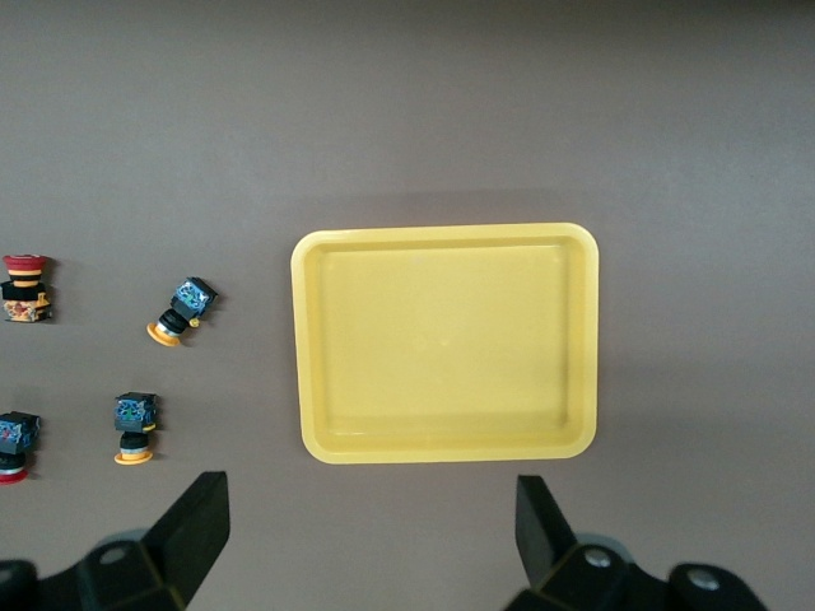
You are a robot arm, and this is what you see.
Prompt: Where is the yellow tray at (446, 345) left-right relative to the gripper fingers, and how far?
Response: Right by 0.056 metres

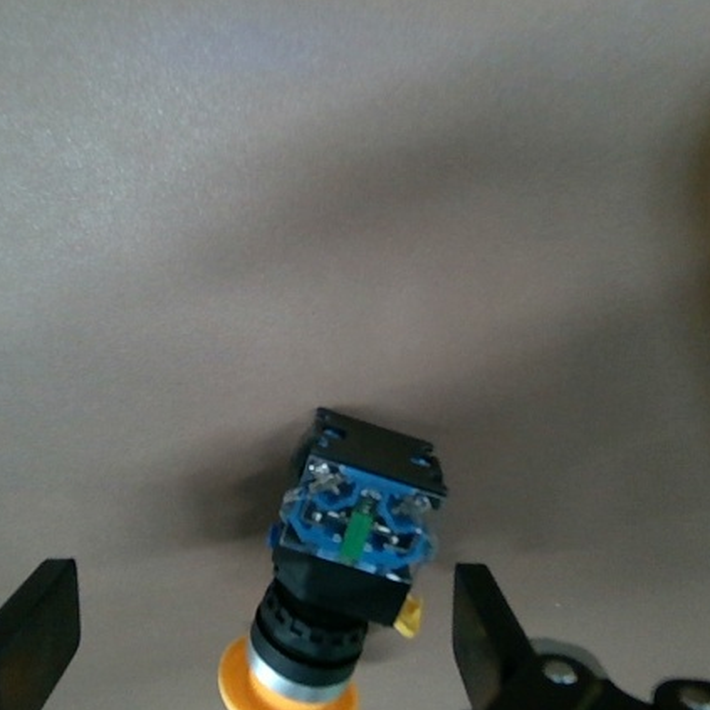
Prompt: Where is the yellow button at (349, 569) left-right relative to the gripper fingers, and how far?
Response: Right by 0.018 metres

